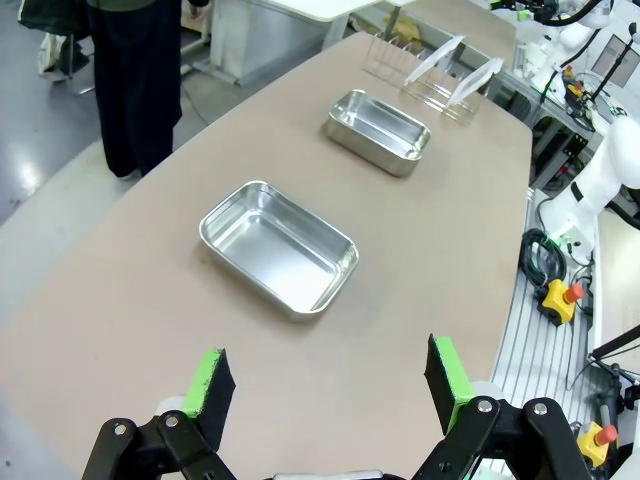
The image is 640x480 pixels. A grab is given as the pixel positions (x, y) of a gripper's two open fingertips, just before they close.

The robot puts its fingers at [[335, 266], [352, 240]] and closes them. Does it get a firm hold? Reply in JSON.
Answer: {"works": false, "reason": "off_balance"}

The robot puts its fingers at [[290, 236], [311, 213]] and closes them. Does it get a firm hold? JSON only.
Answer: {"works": true}

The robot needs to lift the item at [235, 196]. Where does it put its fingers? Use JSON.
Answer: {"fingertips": [[226, 292], [249, 263]]}

